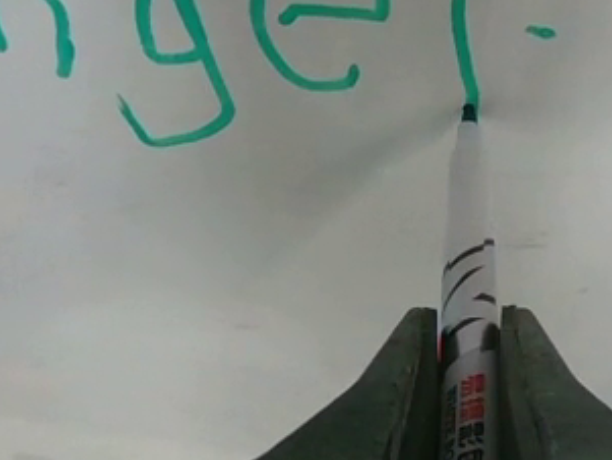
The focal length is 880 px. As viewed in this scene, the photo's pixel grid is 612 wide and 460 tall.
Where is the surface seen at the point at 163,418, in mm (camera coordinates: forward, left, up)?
(300, 44, -61)

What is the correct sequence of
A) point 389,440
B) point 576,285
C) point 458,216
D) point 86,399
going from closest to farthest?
point 389,440
point 458,216
point 576,285
point 86,399

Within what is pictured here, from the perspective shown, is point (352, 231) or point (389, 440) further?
point (352, 231)

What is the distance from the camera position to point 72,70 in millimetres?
196

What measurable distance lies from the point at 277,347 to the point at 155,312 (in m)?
0.04

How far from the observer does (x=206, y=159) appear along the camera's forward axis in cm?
20.9

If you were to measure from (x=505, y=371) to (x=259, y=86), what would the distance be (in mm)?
98

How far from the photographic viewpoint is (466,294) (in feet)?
0.47

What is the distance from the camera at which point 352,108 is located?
0.19 metres

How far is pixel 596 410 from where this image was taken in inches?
3.72

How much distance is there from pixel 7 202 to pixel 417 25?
117 millimetres

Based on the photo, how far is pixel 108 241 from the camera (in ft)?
0.78

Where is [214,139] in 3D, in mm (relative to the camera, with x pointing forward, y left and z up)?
(204, 19, 20)

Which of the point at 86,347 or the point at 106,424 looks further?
the point at 106,424

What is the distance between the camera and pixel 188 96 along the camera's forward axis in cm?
19.6

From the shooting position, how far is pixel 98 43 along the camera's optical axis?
19.0 centimetres

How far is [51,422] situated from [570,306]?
0.18 meters
